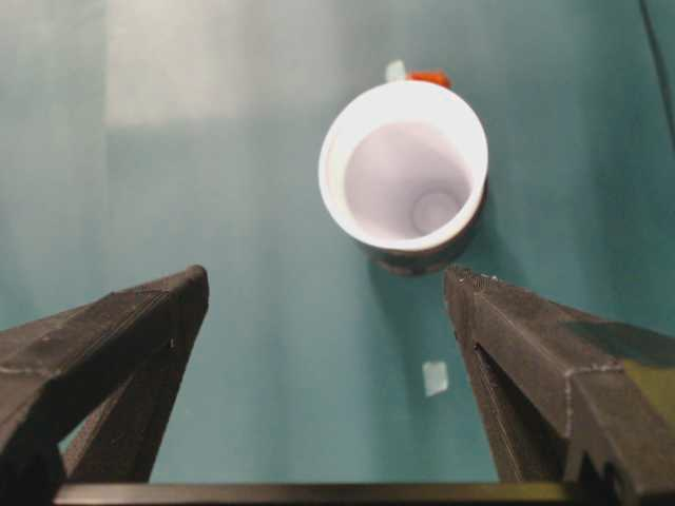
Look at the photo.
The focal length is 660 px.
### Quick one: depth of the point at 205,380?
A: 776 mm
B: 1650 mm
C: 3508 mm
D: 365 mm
D: 365 mm

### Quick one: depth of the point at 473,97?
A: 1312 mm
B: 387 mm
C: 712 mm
B: 387 mm

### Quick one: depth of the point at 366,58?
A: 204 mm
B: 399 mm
B: 399 mm

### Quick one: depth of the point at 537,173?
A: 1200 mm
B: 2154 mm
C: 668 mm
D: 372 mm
D: 372 mm

